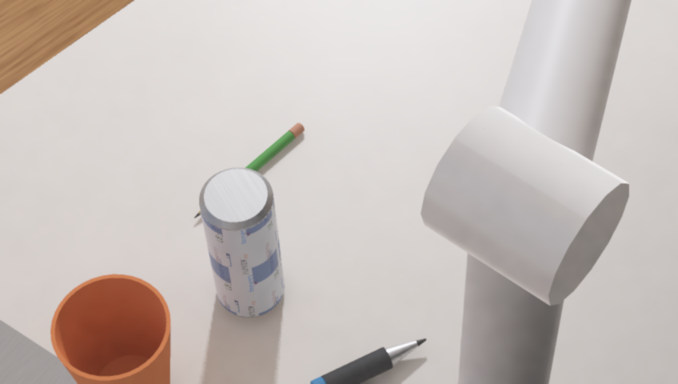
| measured depth of the can at [242, 241] | 1100 millimeters |
| distance between the can at [242, 241] and the cup at [113, 332] | 130 millimeters |
| the cup at [113, 332] z distance from camera | 1150 millimeters |
| range to the spot at pixel [44, 278] | 1222 millimeters |
| estimated 3D distance, the spot at pixel [517, 118] to the spot at pixel [278, 138] | 572 millimeters |
| farther one between the spot at pixel [582, 121] and the spot at pixel [278, 138] | The spot at pixel [278, 138] |
| farther from viewpoint the spot at pixel [517, 118] vs the spot at pixel [408, 352] | The spot at pixel [408, 352] |
| the spot at pixel [404, 106] distance from lens | 1303 millimeters |
